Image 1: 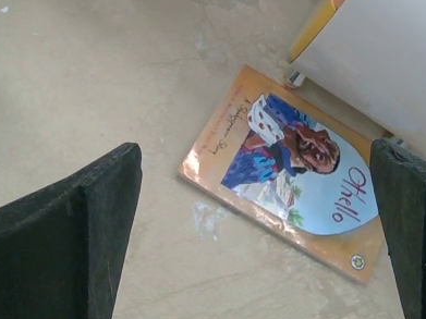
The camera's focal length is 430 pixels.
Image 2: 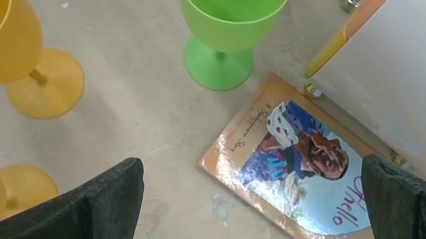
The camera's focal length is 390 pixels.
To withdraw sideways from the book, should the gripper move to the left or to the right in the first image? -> left
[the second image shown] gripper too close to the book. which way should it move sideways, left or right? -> left
